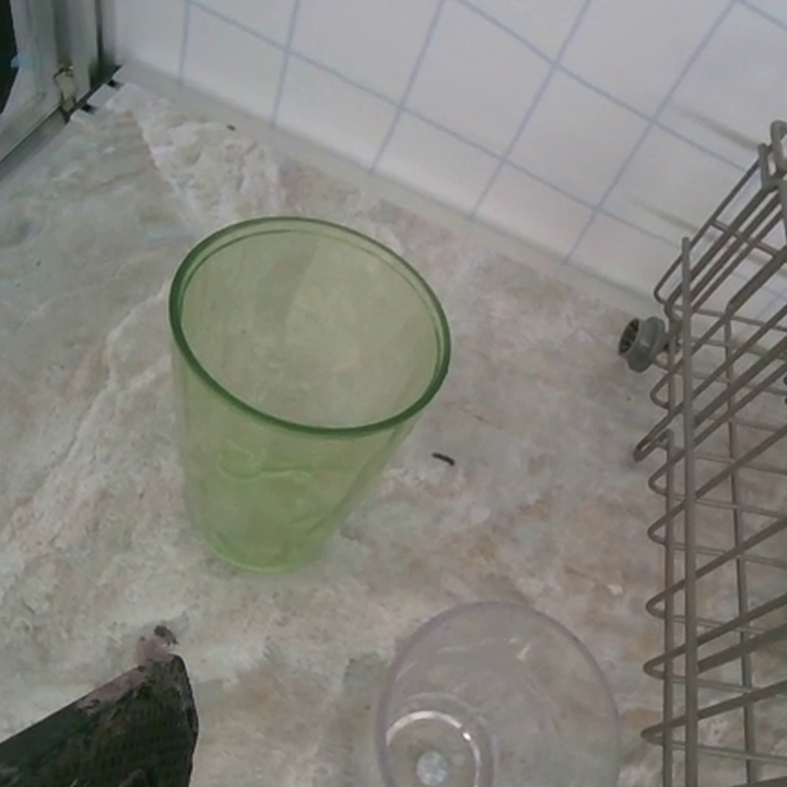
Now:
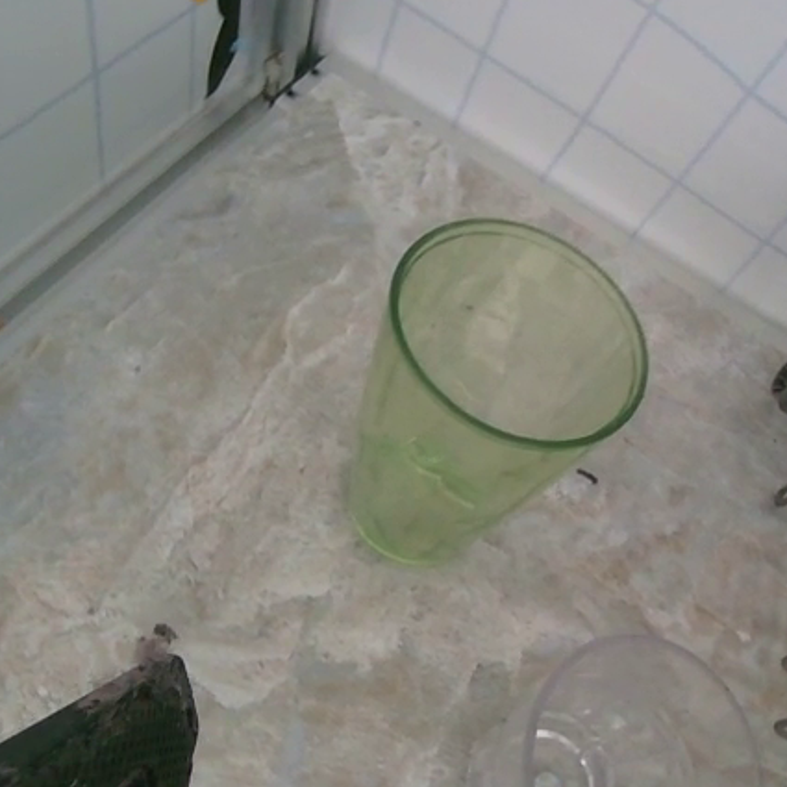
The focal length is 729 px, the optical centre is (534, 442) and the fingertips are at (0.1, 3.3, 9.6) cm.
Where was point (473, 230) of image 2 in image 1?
[255, 231]
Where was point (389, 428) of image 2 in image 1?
[200, 440]
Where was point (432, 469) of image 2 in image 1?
[249, 473]
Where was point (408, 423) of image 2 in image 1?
[215, 432]
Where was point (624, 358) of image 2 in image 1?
[427, 336]
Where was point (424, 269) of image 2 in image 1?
[207, 276]
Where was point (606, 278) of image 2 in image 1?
[402, 261]
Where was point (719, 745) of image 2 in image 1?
[597, 694]
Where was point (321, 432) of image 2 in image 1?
[158, 454]
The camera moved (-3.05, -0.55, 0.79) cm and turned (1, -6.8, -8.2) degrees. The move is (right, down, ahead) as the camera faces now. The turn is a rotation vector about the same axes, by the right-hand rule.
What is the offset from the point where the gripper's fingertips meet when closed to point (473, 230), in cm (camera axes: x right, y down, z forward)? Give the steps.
Match in image 1: (255, 231)
Lens distortion: small
With the camera's turn undone = (255, 231) rotated by (-1, 6.8, 8.2) degrees = (381, 222)
Shift in x = 381 - 473 = -92 px
Pixels from centre = 381 - 534 = -153 px
Depth = (focal length * move right - pixels from centre * move ahead) / shift = (729 * (-3.05) - (-153) * 0.79) / (-92) = (-2223.45 - (-120.87)) / (-92) = -2102.58 / (-92) = 22.9 cm
Right of the camera = (x - centre x) * depth / focal length = (473 - 534) * 22.9 / 729 = -1.9 cm
Down from the camera = (y - centre y) * depth / focal length = (230 - 442) * 22.9 / 729 = -6.7 cm
Offset = (right, down, depth) - fingertips = (-1.9, -6.7, 22.9) - (0.1, 3.3, 9.6) = (-2.0, -10.0, 13.3) cm
If I closed now, would that point be between the fingertips? no
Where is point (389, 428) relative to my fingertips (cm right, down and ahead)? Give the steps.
Match in image 1: (200, 440)
Lens distortion: small
With the camera's turn undone = (200, 440) rotated by (-1, 6.8, 8.2) degrees = (302, 413)
Shift in x = 302 - 389 = -87 px
Pixels from centre = 302 - 534 = -232 px
Depth = (focal length * move right - pixels from centre * move ahead) / shift = (729 * (-3.05) - (-232) * 0.79) / (-87) = (-2223.45 - (-183.28)) / (-87) = -2040.17 / (-87) = 23.5 cm
Right of the camera = (x - centre x) * depth / focal length = (389 - 534) * 23.5 / 729 = -4.7 cm
Down from the camera = (y - centre y) * depth / focal length = (428 - 442) * 23.5 / 729 = -0.5 cm
Offset = (right, down, depth) - fingertips = (-4.7, -0.5, 23.5) - (0.1, 3.3, 9.6) = (-4.8, -3.8, 13.9) cm
If I closed now, would that point be between the fingertips? no
